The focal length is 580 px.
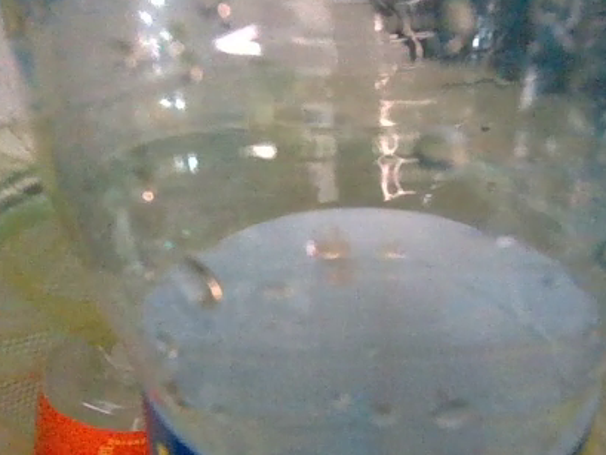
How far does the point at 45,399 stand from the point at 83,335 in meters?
0.027

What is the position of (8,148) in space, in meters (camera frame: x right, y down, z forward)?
(-0.079, -0.021, 0.164)

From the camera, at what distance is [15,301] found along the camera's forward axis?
0.188 metres

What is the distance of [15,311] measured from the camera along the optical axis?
0.627 feet

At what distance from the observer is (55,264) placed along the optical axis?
0.190 m

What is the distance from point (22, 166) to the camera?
0.163 metres

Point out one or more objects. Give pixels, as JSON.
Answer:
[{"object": "clear bottle", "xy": [369, 263]}]

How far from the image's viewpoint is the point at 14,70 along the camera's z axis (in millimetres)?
532

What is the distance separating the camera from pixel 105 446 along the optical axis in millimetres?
201

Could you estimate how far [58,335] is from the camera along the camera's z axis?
0.215m

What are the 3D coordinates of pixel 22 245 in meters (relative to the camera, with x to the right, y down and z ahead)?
(-0.080, 0.005, 0.174)

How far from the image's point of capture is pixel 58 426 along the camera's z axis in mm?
203
